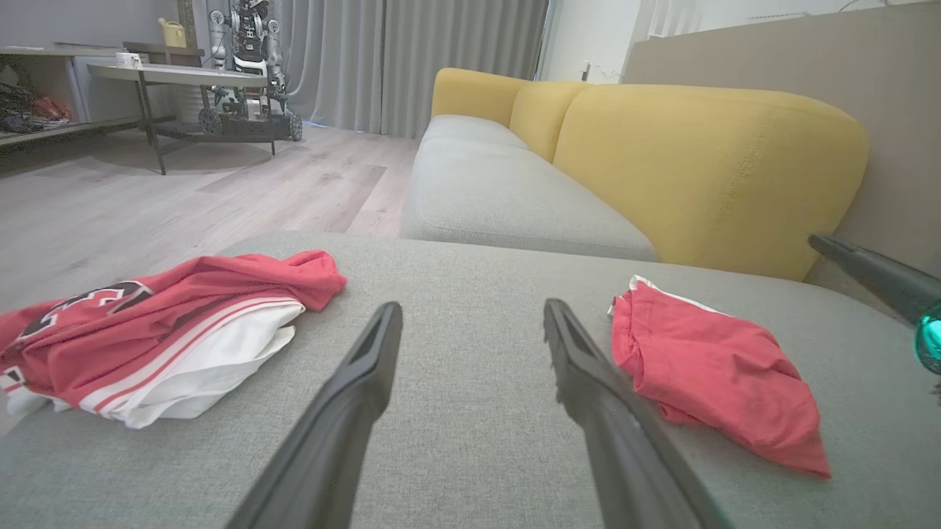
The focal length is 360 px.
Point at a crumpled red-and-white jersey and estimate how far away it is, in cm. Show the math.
Pixel: (147, 337)
Edges: (156, 275), (197, 416)
Size in pixels = √((197 - 156)² + (416 - 275)²) = 147 px
Physical size ≈ 10.1 cm
Depth = focal length × physical size / size in pixels = 360 × 10.1 / 147 = 24.7 cm
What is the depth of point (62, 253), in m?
1.000
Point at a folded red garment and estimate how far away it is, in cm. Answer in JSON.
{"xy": [720, 375], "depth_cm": 27.0}
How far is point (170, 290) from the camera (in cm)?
24.6
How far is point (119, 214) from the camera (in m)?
1.246
